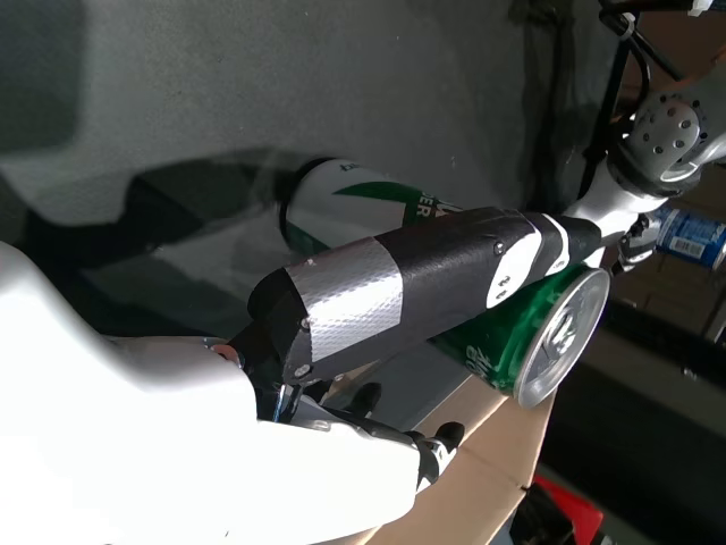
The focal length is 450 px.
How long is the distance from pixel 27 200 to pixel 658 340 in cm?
73.2

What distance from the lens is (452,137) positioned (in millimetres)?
283

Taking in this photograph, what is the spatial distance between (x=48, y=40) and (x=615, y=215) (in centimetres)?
38.4

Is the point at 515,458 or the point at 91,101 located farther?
the point at 515,458

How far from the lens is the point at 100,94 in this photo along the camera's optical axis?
0.14 metres

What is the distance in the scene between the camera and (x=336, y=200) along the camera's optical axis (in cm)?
19.3

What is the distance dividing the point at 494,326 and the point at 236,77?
0.13 meters

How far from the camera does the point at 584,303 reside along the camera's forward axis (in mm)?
150

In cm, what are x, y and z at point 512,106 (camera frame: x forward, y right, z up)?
(31.9, 10.4, 12.1)

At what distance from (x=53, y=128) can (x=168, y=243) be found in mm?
56

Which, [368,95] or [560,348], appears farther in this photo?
[368,95]

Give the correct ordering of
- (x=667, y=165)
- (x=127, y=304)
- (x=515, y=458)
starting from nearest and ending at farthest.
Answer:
(x=127, y=304), (x=667, y=165), (x=515, y=458)

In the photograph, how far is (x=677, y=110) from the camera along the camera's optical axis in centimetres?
29.0

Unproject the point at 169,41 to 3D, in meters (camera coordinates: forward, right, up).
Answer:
(0.149, -0.066, 0.079)

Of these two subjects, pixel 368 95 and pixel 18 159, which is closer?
pixel 18 159

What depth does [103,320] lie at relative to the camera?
17.3cm

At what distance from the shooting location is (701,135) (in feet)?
0.94

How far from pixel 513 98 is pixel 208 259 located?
243 millimetres

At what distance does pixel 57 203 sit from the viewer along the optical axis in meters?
0.15

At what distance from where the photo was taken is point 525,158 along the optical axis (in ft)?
1.21

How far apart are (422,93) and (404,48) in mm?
29

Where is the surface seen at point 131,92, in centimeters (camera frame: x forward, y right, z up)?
(14.7, -7.8, 6.1)

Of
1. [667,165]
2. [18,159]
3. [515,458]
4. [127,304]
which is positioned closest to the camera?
[18,159]
